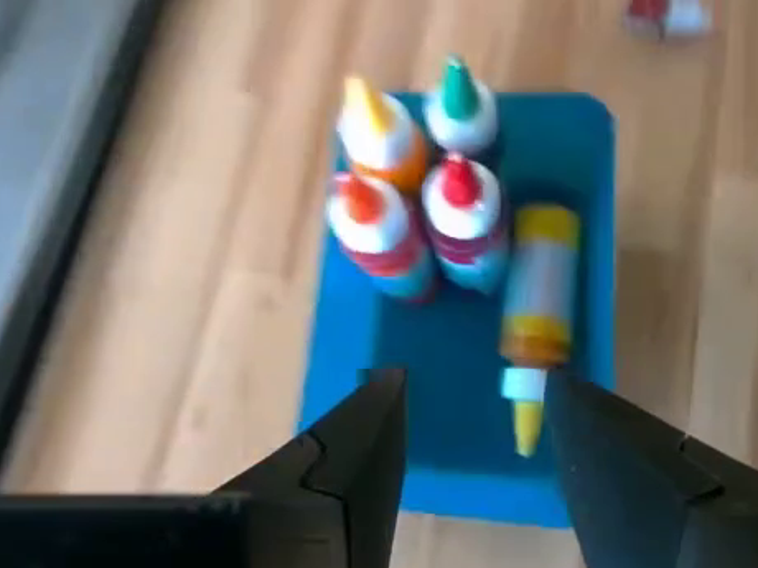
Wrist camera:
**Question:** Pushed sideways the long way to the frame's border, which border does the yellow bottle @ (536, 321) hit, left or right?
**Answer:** left

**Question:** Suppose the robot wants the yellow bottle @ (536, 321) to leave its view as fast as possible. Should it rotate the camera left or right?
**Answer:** left

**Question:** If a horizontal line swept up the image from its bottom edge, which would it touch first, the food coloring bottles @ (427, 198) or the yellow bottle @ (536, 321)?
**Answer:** the yellow bottle

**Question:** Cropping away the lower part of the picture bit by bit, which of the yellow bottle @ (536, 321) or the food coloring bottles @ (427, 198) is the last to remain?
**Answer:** the food coloring bottles

